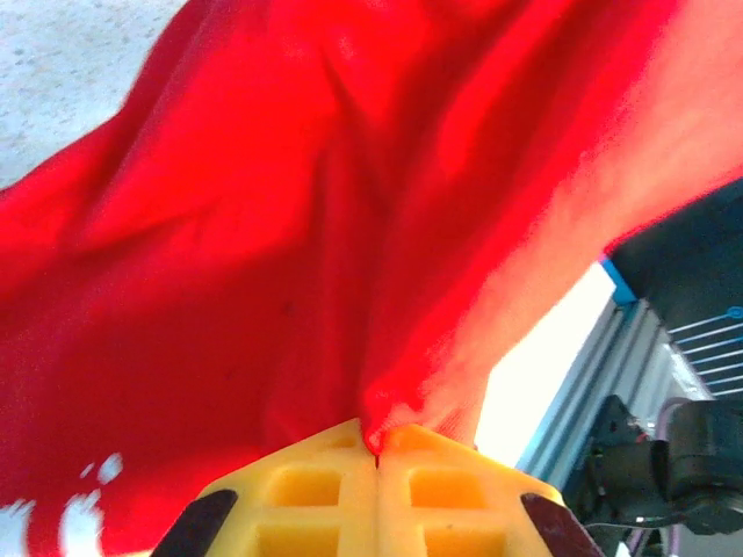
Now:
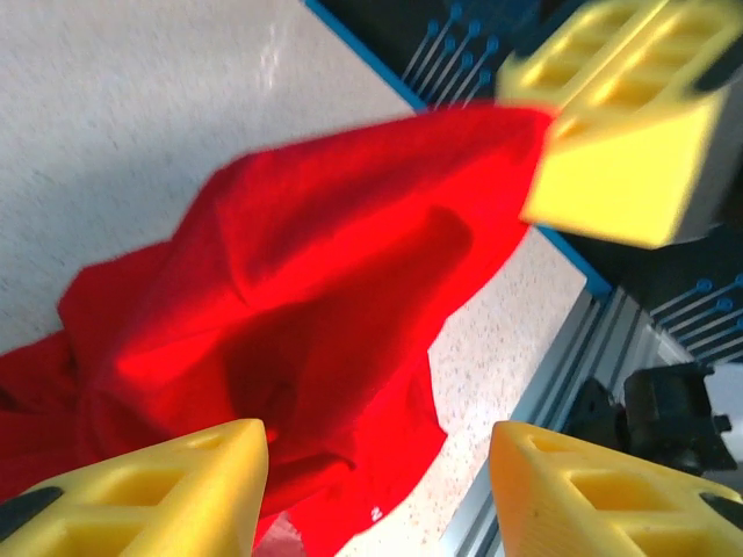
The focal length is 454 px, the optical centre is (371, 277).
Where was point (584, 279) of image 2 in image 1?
[614, 286]
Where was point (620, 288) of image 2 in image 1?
[644, 300]
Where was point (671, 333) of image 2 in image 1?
[686, 354]
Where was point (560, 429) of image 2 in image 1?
[578, 446]
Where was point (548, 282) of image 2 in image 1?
[579, 284]
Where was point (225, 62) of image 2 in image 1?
out of view
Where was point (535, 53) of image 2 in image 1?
out of view
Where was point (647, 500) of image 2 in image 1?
on the gripper
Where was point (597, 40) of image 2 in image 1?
out of view
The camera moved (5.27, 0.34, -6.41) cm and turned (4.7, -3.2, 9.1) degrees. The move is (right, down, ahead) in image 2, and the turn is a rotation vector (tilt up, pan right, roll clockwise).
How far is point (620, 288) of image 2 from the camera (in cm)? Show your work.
In image 1: (644, 300)
Lens distortion: small
With the camera's turn undone = (644, 300) rotated by (-4.7, 3.2, -9.1) degrees = (684, 291)
Disparity in x = 684 − 620 = 64 px
Pixels from centre = 684 − 371 = 313 px
Depth = (focal length × move right − pixels from centre × move ahead) / disparity = (454 × 5.27 − 313 × (-6.41)) / 64 = (2392.58 − (-2006.33)) / 64 = 4398.91 / 64 = 68.7 cm
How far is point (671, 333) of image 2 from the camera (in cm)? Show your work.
In image 1: (686, 354)
Lens distortion: small
With the camera's turn undone = (686, 354) rotated by (-4.7, 3.2, -9.1) degrees = (742, 341)
Disparity in x = 742 − 671 = 71 px
Pixels from centre = 742 − 371 = 371 px
Depth = (focal length × move right − pixels from centre × move ahead) / disparity = (454 × 5.27 − 371 × (-6.41)) / 71 = (2392.58 − (-2378.11)) / 71 = 4770.69 / 71 = 67.2 cm
